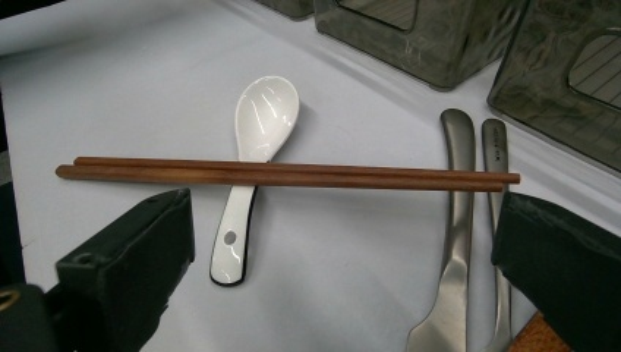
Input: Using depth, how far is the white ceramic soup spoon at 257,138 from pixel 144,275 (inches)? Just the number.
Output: 5.2
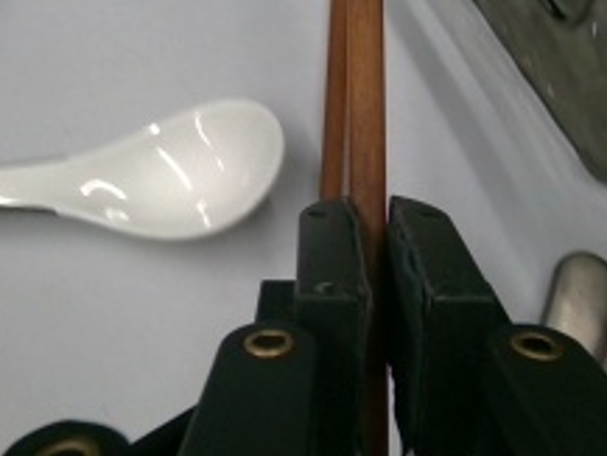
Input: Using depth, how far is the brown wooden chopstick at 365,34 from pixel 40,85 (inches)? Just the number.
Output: 5.8
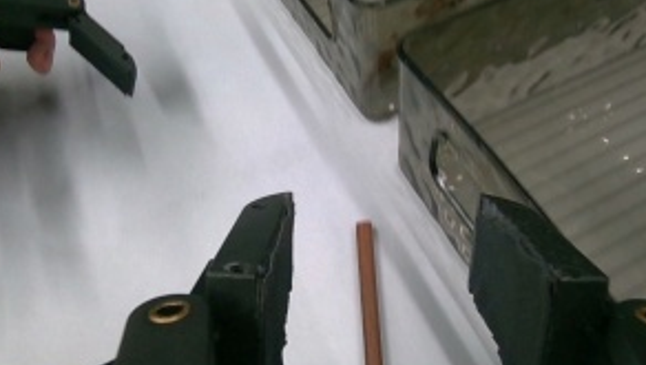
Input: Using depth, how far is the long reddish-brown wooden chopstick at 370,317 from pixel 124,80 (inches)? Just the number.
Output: 6.8
